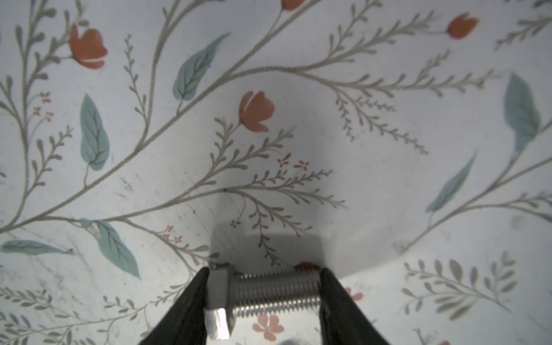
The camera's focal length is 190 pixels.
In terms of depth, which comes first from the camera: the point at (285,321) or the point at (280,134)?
the point at (280,134)

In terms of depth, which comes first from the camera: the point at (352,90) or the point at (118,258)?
the point at (352,90)

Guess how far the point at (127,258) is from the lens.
10.2cm

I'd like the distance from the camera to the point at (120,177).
9.2cm

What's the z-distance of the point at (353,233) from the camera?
9.0cm

